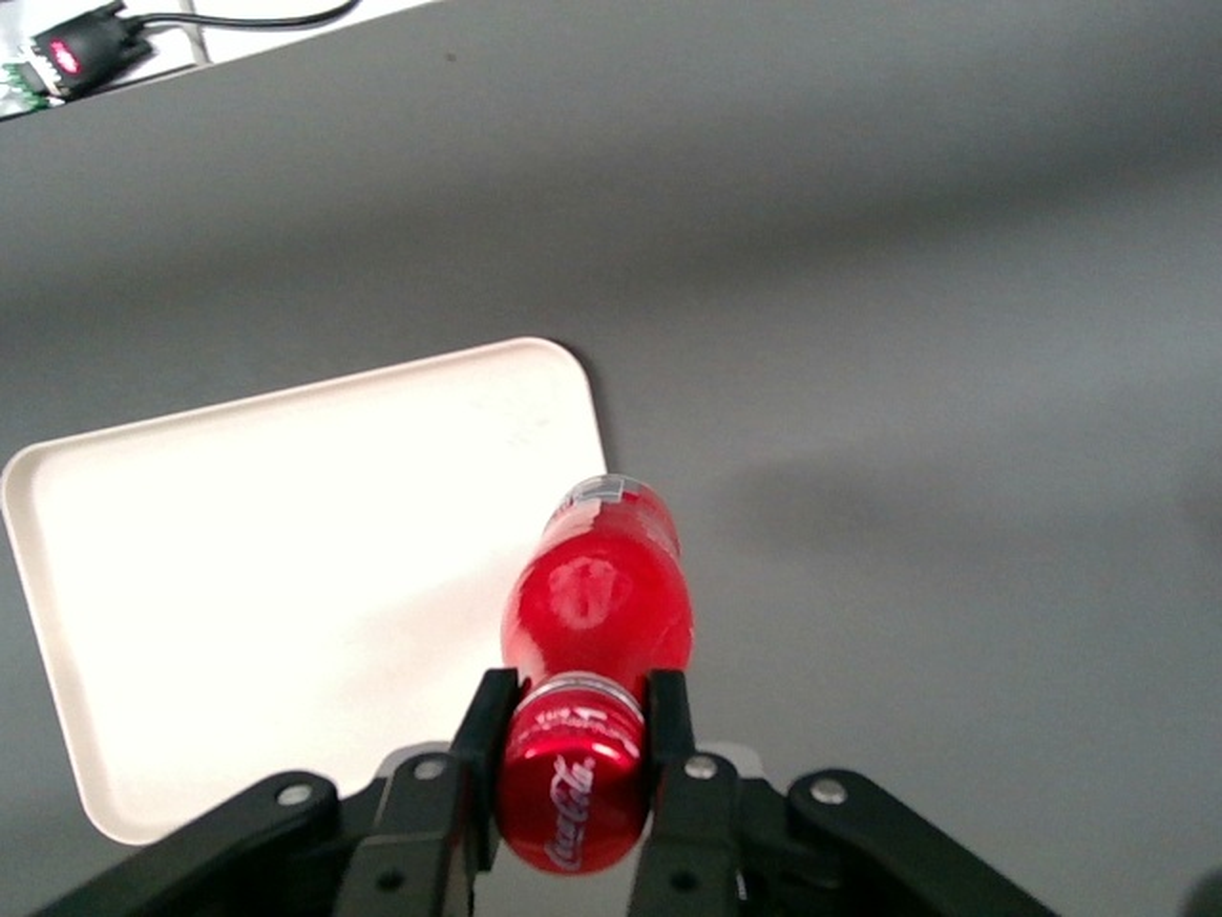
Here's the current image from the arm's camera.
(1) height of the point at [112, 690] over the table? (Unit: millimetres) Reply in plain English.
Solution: Relative to the table, the height of the point at [112, 690] is 0 mm.
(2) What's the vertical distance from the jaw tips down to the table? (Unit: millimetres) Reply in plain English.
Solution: The tool tip's height over the table is 285 mm.
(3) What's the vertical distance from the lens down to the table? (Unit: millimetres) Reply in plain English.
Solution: The camera is 435 mm above the table.
